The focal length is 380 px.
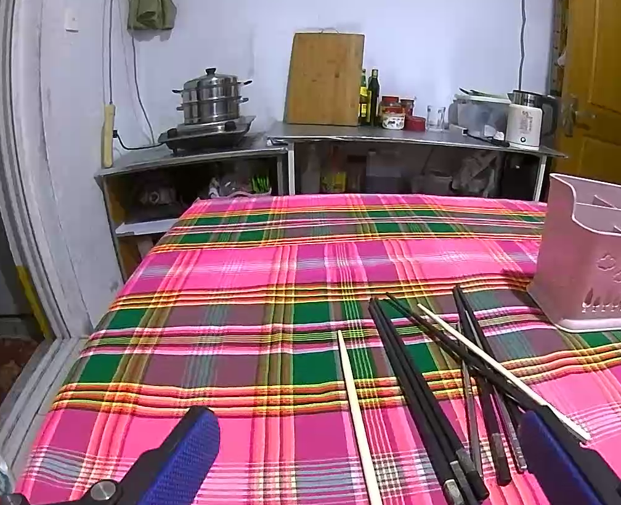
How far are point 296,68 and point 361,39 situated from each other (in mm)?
315

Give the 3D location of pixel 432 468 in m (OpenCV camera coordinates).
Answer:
(0.073, 0.135, 0.200)

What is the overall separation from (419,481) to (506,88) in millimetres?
1939

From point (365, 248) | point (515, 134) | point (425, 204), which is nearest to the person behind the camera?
point (365, 248)

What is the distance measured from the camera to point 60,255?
3.651ft

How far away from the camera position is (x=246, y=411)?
0.254 m

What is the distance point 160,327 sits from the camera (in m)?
0.346

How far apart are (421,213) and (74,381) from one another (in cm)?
55.2

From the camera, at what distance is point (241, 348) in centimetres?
31.8

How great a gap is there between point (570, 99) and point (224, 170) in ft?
4.833

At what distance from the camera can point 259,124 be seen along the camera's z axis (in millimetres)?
1706

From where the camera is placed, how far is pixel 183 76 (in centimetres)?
159.4

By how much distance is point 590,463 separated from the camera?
5.6 cm

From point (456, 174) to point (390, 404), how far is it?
5.284ft

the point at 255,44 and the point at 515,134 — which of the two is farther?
the point at 255,44

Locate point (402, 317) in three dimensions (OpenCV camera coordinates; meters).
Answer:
(0.088, 0.061, 0.350)

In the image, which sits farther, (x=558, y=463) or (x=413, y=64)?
(x=413, y=64)

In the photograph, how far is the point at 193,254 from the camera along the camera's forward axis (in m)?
0.492

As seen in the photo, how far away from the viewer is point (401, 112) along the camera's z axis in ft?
5.238

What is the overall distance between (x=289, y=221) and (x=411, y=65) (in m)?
1.388

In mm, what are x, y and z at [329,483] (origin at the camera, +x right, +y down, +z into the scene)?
(7, 138, 198)

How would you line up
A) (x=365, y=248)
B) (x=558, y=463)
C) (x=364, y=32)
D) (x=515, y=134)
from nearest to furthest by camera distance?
1. (x=558, y=463)
2. (x=365, y=248)
3. (x=515, y=134)
4. (x=364, y=32)
